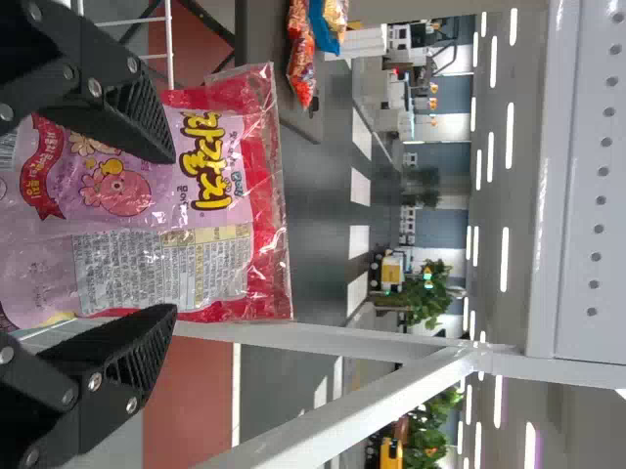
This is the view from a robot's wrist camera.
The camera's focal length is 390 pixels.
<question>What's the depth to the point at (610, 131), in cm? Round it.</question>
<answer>21</answer>
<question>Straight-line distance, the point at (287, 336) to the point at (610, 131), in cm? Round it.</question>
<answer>23</answer>
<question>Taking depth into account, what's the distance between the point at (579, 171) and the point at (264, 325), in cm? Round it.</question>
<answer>22</answer>
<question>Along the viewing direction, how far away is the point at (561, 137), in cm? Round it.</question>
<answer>21</answer>
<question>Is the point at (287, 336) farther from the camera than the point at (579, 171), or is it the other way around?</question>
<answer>point at (287, 336)</answer>
